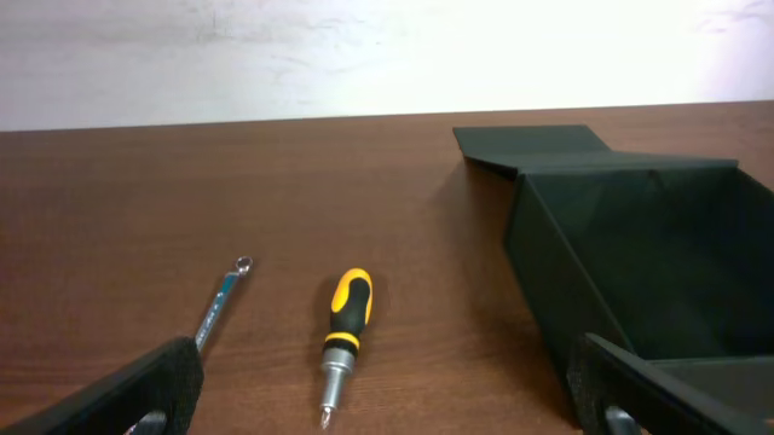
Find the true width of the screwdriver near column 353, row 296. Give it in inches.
About 0.9 inches.

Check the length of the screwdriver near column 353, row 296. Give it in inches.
That's around 4.1 inches.

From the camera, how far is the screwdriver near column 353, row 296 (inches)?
11.6 inches or so.

